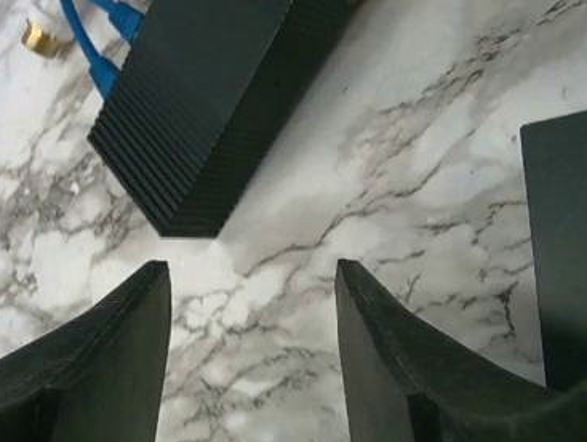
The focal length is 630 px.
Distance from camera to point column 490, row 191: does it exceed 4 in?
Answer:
yes
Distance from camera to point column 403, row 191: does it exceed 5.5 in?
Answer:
yes
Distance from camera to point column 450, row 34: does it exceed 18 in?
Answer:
no
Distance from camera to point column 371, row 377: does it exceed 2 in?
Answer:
yes
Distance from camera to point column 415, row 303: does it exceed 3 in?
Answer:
yes
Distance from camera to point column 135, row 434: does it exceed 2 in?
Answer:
yes
